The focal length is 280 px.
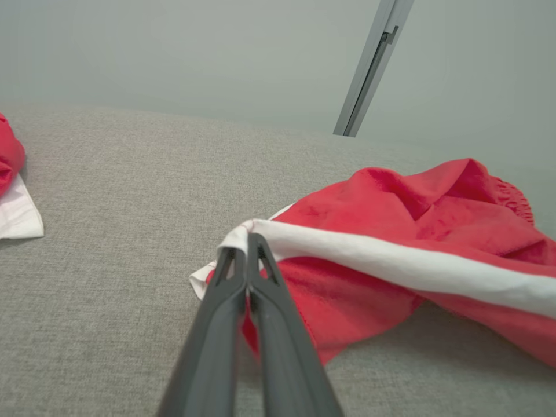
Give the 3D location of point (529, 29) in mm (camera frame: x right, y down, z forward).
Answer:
(551, -393, 646)

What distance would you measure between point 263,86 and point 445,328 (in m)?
0.59

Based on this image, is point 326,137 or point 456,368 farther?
point 326,137

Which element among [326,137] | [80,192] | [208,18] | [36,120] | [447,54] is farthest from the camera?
[447,54]

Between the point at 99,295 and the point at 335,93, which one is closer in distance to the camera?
the point at 99,295

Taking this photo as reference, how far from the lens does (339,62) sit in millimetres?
638

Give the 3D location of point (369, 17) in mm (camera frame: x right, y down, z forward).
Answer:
(183, -387, 594)

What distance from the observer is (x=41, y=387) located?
0.11 meters

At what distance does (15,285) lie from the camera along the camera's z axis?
13.4 centimetres

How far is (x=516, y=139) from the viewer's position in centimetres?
81.5

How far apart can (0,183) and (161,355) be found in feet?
0.52

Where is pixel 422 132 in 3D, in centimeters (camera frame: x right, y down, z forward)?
(37.7, -19.9, 77.9)

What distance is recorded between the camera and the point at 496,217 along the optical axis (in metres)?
0.22

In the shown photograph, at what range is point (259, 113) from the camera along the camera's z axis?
26.58 inches

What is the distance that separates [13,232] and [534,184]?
621 mm

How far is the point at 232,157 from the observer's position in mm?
287

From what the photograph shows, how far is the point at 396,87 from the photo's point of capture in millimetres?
700

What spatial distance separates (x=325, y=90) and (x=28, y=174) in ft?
1.99

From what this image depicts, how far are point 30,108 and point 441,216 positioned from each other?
1.394 feet

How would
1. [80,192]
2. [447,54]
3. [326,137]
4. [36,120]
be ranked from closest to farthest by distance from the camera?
1. [80,192]
2. [36,120]
3. [326,137]
4. [447,54]

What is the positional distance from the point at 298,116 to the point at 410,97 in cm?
27.7

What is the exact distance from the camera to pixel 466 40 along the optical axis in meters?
0.65

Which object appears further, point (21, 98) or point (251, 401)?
point (21, 98)
